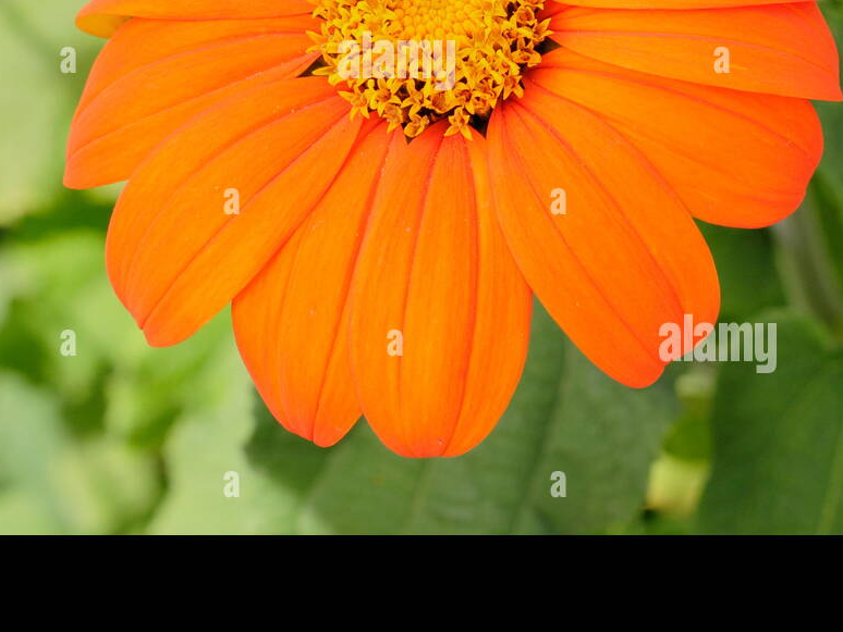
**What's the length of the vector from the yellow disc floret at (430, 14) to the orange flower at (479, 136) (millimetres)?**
My estimate is 13 mm.

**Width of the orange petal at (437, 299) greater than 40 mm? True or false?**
False.

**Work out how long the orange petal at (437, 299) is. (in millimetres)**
30 mm, roughly.

